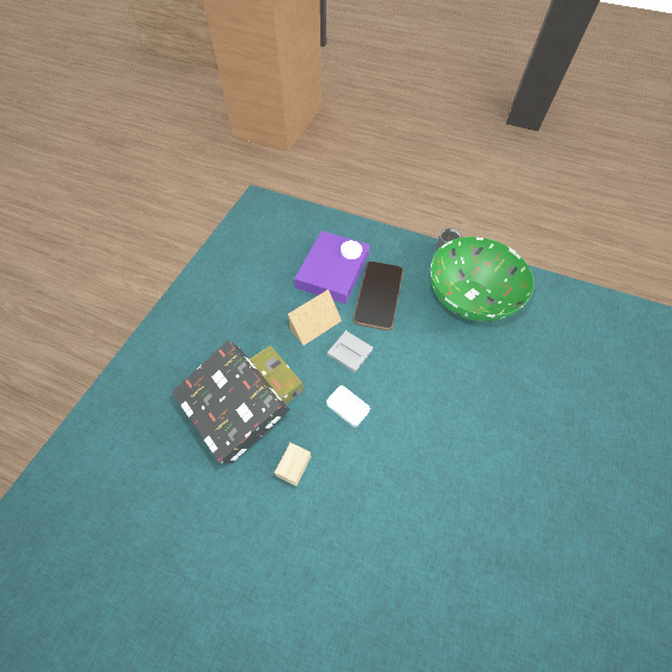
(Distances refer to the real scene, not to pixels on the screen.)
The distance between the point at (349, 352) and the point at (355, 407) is 4.2 inches.
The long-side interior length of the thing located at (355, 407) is 2.4 inches.
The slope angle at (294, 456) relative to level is 0 degrees.
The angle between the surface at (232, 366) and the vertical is 71 degrees.
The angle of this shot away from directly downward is 31 degrees.
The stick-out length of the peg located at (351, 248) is 0.3 inches.
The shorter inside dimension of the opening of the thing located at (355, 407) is 1.5 inches.
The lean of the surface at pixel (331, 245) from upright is 90 degrees.
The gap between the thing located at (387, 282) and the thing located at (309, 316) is 0.9 inches.
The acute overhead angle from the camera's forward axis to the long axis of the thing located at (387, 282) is 12 degrees.
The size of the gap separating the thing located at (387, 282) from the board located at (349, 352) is 1.1 inches.
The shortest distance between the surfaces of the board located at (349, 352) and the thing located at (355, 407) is 1.5 inches.
